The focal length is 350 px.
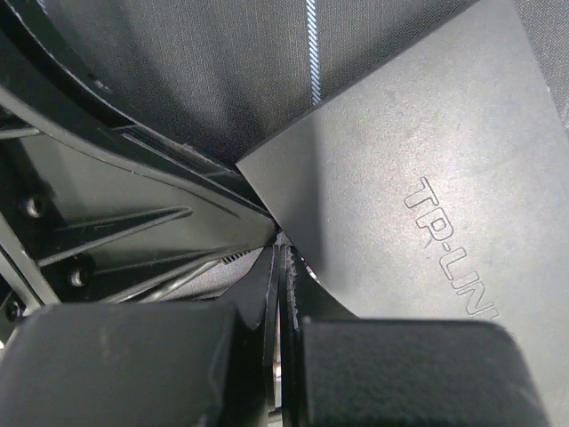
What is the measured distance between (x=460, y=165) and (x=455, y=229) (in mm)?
24

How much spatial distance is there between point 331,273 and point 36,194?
0.339 ft

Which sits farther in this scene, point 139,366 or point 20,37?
point 20,37

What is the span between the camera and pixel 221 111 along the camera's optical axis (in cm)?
14.5

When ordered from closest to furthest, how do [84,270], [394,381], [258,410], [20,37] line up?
[394,381]
[258,410]
[20,37]
[84,270]

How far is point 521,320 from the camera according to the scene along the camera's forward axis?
14.1 centimetres

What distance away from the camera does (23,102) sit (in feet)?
0.27

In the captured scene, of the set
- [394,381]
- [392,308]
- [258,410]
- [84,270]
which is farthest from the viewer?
[392,308]

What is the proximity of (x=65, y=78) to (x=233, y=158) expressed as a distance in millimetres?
67

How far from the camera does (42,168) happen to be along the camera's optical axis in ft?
0.33

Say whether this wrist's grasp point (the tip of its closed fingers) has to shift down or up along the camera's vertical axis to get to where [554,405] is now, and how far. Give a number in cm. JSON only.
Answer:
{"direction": "down", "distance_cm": 6.9}

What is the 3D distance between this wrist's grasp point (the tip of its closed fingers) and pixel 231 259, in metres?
0.02

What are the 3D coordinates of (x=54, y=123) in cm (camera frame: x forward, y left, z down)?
(8.7, 5.9, -2.3)

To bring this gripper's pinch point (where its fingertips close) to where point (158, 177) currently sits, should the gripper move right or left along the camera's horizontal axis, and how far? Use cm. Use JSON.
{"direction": "left", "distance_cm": 3.7}

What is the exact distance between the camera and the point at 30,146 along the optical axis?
0.317 ft

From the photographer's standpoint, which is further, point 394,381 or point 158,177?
point 158,177

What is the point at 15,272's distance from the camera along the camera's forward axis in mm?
101

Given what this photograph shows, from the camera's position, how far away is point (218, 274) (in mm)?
164

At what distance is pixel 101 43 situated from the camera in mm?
139

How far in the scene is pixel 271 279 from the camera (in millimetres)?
103

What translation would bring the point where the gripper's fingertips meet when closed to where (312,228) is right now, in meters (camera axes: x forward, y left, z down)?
(-0.017, -0.013, -0.012)

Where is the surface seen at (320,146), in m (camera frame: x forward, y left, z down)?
(0.122, -0.012, -0.023)

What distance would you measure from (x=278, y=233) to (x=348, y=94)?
62mm

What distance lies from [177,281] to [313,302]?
0.07 m

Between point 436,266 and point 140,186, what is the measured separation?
0.11m

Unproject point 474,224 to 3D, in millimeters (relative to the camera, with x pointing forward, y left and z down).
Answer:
(129, -70, 4)
